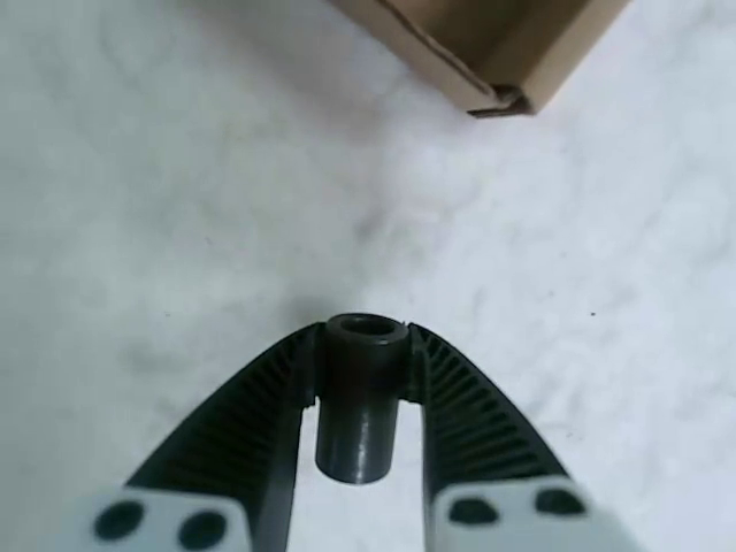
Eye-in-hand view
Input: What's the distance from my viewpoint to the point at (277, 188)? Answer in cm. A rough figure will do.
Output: around 14 cm
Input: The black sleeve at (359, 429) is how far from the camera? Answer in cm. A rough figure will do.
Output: around 12 cm
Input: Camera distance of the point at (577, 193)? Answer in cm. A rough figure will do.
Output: around 14 cm
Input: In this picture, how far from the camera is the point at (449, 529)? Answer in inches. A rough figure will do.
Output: around 3 in
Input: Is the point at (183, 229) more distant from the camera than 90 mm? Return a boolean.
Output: true
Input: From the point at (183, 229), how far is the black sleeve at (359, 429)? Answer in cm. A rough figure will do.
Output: around 7 cm
